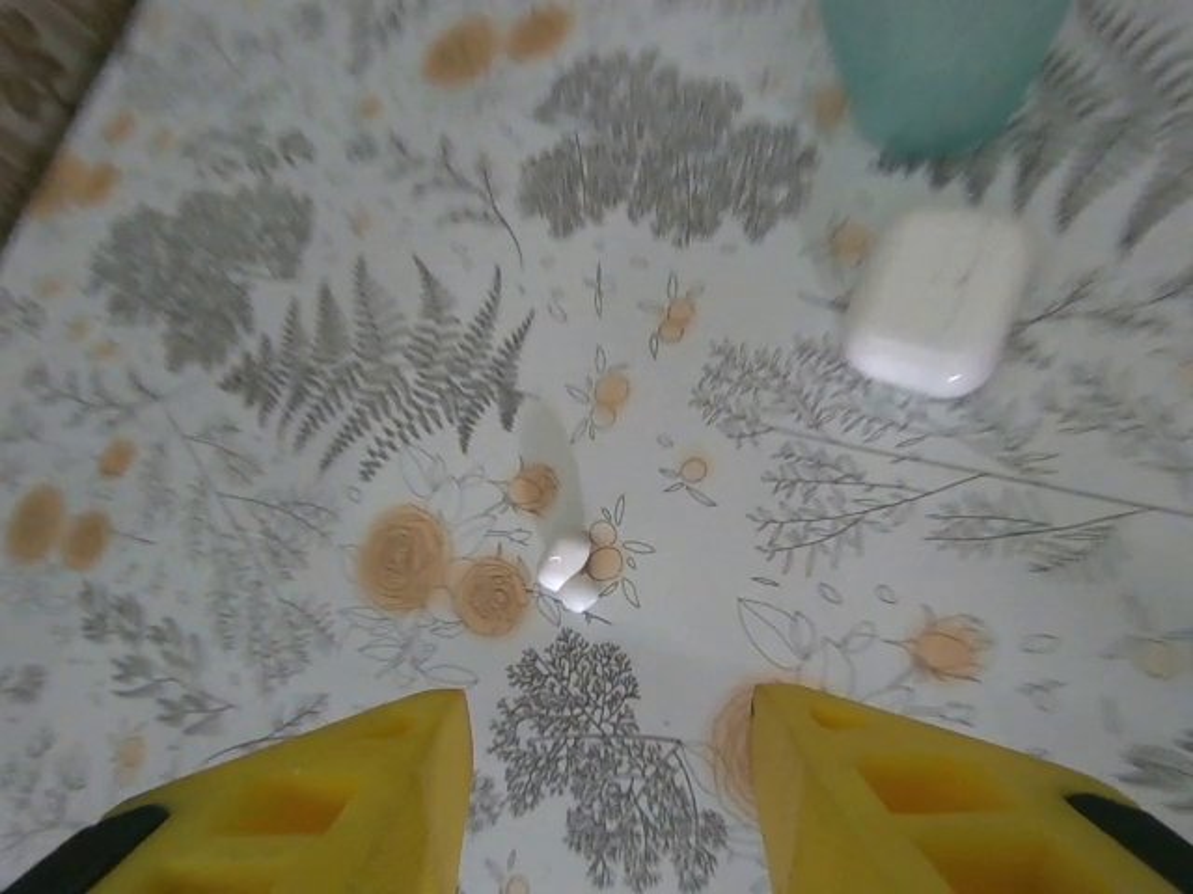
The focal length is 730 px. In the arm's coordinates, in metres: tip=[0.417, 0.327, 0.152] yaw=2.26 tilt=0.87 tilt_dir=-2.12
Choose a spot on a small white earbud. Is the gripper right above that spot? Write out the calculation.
Small white earbud: pixel (573, 568)
Going straight down, the gripper lands at: (772, 725)
Offset right in the image: about -0.056 m
Offset up in the image: about 0.049 m
Image right, in the arm's axes = (cos(yaw), sin(yaw)) = (cos(2.26), sin(2.26)) = (-0.636, 0.772)
Image up, in the arm's axes = (-sin(yaw), cos(yaw)) = (-0.772, -0.636)
Move = offset right * image right + offset up * image up = -0.056 * (-0.636, 0.772) + 0.049 * (-0.772, -0.636) = (-0.002, -0.074) m
New position = tip + move = (0.417, 0.327) + (-0.002, -0.074) = (0.415, 0.253) m
Distance to move = sqrt((-0.002)^2 + (-0.074)^2) = 0.074 m
Lined up (within 0.02 m)? 0.074 >= 0.02, so no
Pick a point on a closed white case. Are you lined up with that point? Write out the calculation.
Closed white case: pixel (940, 302)
Going straight down, the gripper lands at: (772, 725)
Offset right in the image: about 0.062 m
Offset up in the image: about 0.112 m
Image right, in the arm's axes = (cos(yaw), sin(yaw)) = (cos(2.26), sin(2.26)) = (-0.636, 0.772)
Image up, in the arm's axes = (-sin(yaw), cos(yaw)) = (-0.772, -0.636)
Move = offset right * image right + offset up * image up = 0.062 * (-0.636, 0.772) + 0.112 * (-0.772, -0.636) = (-0.126, -0.023) m
New position = tip + move = (0.417, 0.327) + (-0.126, -0.023) = (0.291, 0.304) m
Distance to move = sqrt((-0.126)^2 + (-0.023)^2) = 0.128 m
Lined up (within 0.02 m)? 0.128 >= 0.02, so no
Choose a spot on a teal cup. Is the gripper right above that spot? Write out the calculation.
Teal cup: pixel (942, 66)
Going straight down, the gripper lands at: (772, 725)
Offset right in the image: about 0.071 m
Offset up in the image: about 0.165 m
Image right, in the arm's axes = (cos(yaw), sin(yaw)) = (cos(2.26), sin(2.26)) = (-0.636, 0.772)
Image up, in the arm's axes = (-sin(yaw), cos(yaw)) = (-0.772, -0.636)
Move = offset right * image right + offset up * image up = 0.071 * (-0.636, 0.772) + 0.165 * (-0.772, -0.636) = (-0.173, -0.050) m
New position = tip + move = (0.417, 0.327) + (-0.173, -0.050) = (0.244, 0.277) m
Distance to move = sqrt((-0.173)^2 + (-0.050)^2) = 0.180 m
Lined up (within 0.02 m)? 0.180 >= 0.02, so no
